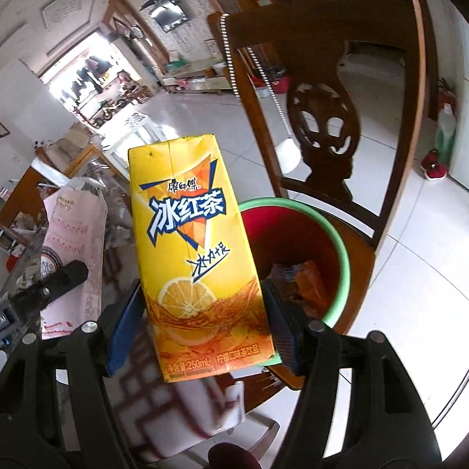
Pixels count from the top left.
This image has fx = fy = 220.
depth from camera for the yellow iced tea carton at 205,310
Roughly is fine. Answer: Close to 0.10 meters.
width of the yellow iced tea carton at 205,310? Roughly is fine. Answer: 0.05 meters
